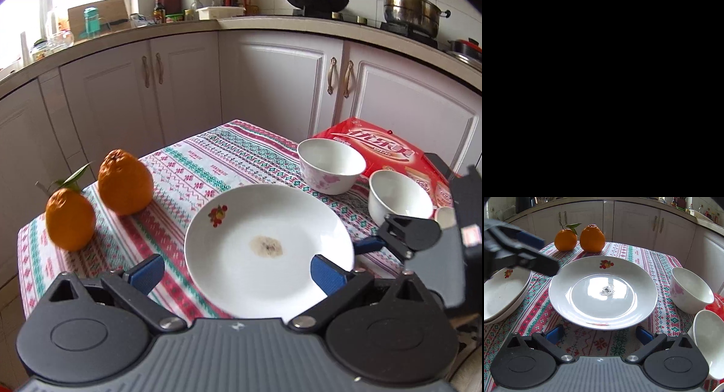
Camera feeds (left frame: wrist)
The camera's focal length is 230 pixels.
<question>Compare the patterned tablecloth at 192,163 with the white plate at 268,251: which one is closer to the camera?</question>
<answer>The white plate.</answer>
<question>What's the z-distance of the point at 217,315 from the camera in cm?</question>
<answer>19.8cm.</answer>
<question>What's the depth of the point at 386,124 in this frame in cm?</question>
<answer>64.4cm.</answer>
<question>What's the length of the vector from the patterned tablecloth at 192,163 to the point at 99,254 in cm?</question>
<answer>22.5cm.</answer>
